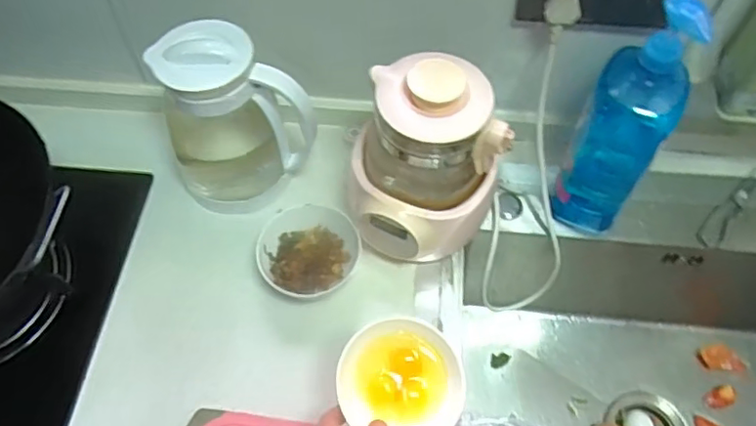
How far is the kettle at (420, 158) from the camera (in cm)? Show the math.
Endpoints: (430, 52), (430, 262)
Actual size ≈ 22.6 cm
Size in the image = 262 - 52 = 210 px
Focal length ≈ 600 px
Distance from the camera = focal length × actual size / size in the image = 600 × 22.6 / 210 = 64.6 cm
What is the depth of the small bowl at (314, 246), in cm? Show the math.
Endpoints: (254, 252), (361, 252)
Actual size ≈ 12.2 cm
Size in the image = 361 - 254 = 107 px
Distance from the camera = focal length × actual size / size in the image = 600 × 12.2 / 107 = 68.4 cm
